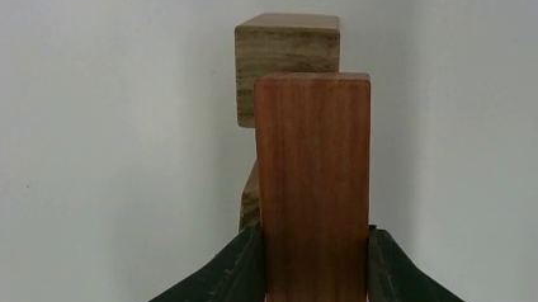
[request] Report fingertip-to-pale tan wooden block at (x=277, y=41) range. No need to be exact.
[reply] 2 inches.
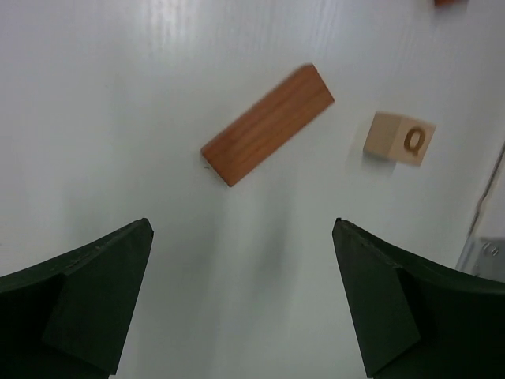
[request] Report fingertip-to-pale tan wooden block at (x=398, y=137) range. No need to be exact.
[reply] 5 inches.
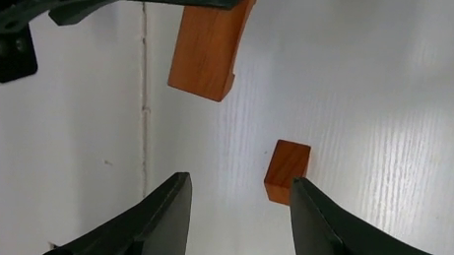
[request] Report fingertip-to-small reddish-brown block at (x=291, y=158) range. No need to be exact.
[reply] 7 inches.
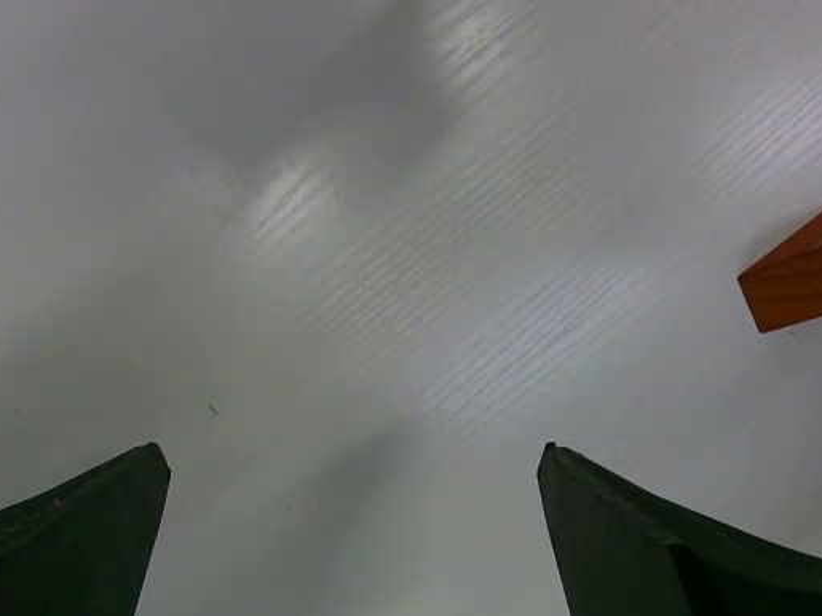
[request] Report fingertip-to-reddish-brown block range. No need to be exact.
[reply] 8 inches.
